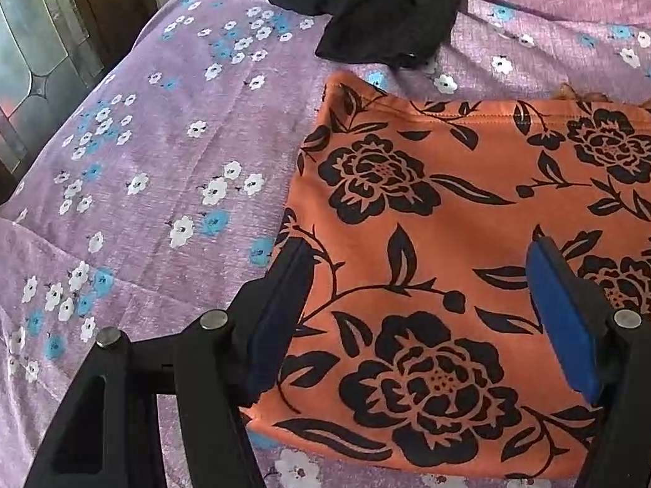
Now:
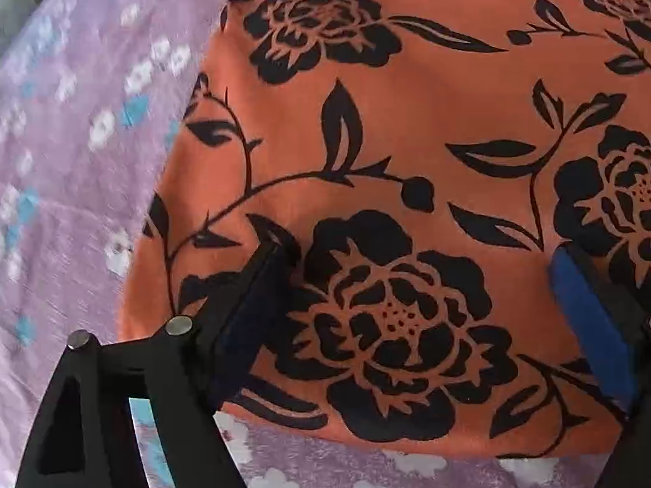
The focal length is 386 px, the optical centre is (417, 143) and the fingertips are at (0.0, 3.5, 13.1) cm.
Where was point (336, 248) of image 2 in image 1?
[398, 334]
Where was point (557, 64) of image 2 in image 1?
[551, 211]
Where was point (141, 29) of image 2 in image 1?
[210, 146]
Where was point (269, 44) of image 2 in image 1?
[343, 192]
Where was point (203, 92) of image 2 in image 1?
[293, 225]
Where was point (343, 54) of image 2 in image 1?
[401, 205]
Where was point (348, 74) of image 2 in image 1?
[405, 220]
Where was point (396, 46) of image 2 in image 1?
[437, 200]
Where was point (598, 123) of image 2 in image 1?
[578, 254]
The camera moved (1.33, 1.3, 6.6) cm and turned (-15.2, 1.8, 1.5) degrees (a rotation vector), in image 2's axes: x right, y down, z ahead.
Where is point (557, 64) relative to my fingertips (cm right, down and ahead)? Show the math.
Match in image 1: (551, 211)
Lens distortion: too large to triangulate
Estimated depth ≈ 15.5 cm
Right of the camera ≈ 6.0 cm
Down from the camera ≈ -3.4 cm
From the fingertips = (right, down, depth) - fingertips = (6.0, -3.4, 15.5) - (0.0, 3.5, 13.1) = (6.0, -6.9, 2.4) cm
Would the fingertips close on that exact spot? no
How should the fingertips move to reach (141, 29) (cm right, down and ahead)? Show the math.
Match in image 1: (210, 146)
Lens distortion: too large to triangulate
Estimated depth ≈ 22.4 cm
Right of the camera ≈ -20.6 cm
Down from the camera ≈ -8.5 cm
From the fingertips = (right, down, depth) - fingertips = (-20.6, -8.5, 22.4) - (0.0, 3.5, 13.1) = (-20.6, -12.0, 9.3) cm
Would the fingertips close on that exact spot? no
